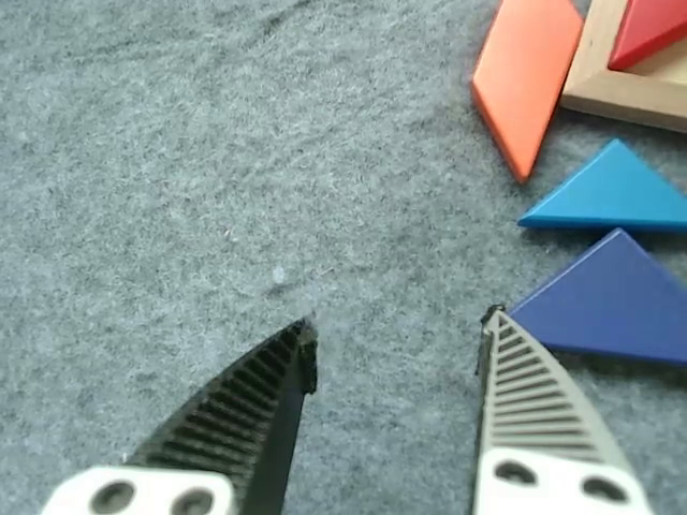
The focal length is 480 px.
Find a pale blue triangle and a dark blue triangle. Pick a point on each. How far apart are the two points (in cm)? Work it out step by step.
Pale blue triangle: pixel (612, 193), depth ≈ 13.1 cm
Dark blue triangle: pixel (612, 302), depth ≈ 12.6 cm
Gap in the image plane ≈ 2.9 cm
Depth gap = 13.1 - 12.6 = 0.5 cm
Distance = sqrt(gap in the image plane^2 + depth gap^2) = sqrt(2.9^2 + 0.5^2) = 2.9 cm
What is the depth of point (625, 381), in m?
0.131
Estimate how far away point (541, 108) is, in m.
0.139
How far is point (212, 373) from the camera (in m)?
0.162
